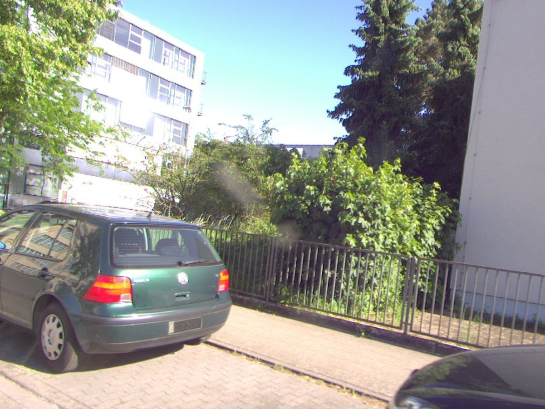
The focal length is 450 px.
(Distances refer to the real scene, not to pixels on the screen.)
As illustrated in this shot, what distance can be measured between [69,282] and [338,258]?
3.83m

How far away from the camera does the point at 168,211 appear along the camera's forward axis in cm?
1593

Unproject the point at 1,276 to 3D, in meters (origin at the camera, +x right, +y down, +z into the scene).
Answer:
(-2.70, 0.72, 4.95)

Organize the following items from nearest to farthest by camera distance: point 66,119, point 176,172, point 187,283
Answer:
point 187,283, point 176,172, point 66,119

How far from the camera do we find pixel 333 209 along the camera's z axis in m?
7.28

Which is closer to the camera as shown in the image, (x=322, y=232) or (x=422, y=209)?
(x=322, y=232)

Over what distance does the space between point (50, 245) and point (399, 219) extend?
5.17 meters

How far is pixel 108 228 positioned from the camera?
4281 millimetres

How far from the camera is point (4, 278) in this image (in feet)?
15.7

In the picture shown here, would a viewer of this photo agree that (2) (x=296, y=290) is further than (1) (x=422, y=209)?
No

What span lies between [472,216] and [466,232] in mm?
385

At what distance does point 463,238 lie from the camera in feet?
33.6

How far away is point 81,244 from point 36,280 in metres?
0.60

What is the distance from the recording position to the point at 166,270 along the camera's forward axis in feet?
14.1

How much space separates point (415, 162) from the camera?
1447cm

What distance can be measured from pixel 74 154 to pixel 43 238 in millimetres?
33735

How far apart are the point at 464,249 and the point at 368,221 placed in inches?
172

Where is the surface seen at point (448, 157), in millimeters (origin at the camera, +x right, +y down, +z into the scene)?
(5916, -1554, 14569)

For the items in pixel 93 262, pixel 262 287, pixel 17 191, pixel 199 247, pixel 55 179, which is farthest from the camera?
pixel 17 191

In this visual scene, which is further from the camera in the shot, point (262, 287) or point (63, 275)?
point (262, 287)

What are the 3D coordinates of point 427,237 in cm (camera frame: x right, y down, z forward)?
(323, 64, 897)

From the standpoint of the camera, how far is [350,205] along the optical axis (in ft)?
21.9

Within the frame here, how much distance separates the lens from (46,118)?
3293cm
